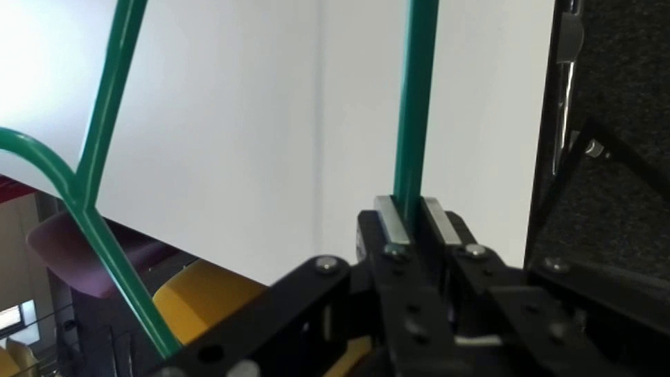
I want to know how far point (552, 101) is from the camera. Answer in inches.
17.5in
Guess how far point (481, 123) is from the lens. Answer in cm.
47.7cm
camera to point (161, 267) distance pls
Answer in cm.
237.4cm
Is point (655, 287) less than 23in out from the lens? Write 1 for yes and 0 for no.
0
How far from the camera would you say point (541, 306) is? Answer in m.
0.100m
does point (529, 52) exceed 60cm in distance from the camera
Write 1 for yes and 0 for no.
0
